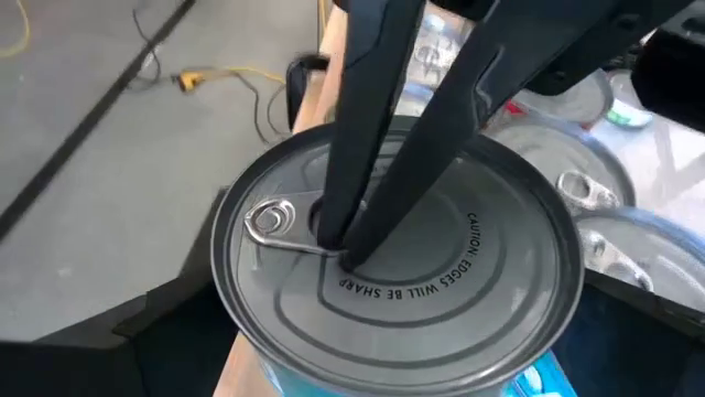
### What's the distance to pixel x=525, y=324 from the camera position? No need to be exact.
From where the picture was taken, pixel x=525, y=324 is about 3 inches away.

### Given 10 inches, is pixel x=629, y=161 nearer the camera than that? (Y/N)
N

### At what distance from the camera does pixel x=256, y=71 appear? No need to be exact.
The distance from the camera to pixel x=256, y=71 comes out to 66 inches.

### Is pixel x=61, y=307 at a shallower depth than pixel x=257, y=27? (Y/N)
Y

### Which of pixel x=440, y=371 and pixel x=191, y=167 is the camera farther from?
Looking at pixel x=440, y=371 and pixel x=191, y=167, the one further back is pixel x=191, y=167.

